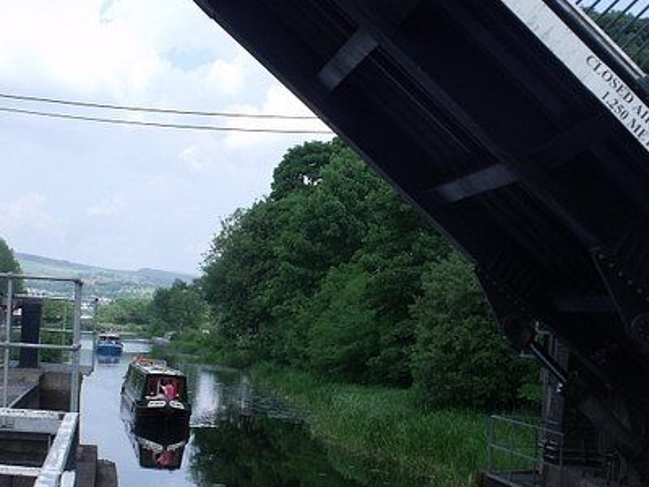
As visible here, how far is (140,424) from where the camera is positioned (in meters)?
30.9

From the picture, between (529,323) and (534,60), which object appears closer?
(534,60)

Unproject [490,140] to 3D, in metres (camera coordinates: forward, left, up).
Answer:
(8.68, -1.22, 0.75)

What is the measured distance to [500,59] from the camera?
8401mm

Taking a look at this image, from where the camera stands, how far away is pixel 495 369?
25.9m

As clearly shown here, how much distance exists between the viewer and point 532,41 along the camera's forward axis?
26.3ft

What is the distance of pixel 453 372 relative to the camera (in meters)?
26.5

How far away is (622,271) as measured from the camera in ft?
31.1

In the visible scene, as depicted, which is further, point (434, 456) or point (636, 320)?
point (434, 456)

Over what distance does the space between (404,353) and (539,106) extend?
85.0 ft

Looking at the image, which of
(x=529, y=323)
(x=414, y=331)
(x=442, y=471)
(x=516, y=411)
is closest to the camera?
(x=529, y=323)

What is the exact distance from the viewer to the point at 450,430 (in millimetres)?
22866

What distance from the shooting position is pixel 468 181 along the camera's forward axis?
10104 mm

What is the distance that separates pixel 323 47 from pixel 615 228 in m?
2.81

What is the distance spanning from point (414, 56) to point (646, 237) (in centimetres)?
246

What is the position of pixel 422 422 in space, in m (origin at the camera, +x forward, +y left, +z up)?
(24.53, -2.07, -3.78)

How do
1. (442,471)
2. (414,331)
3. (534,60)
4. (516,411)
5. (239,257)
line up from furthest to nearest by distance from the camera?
(239,257)
(414,331)
(516,411)
(442,471)
(534,60)

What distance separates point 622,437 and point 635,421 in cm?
28

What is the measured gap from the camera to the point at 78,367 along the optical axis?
8.35 meters

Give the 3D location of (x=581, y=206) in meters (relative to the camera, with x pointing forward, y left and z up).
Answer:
(9.10, -1.98, 0.28)

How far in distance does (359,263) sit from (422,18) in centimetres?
3461

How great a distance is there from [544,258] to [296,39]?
10.7 ft

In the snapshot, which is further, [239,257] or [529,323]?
[239,257]
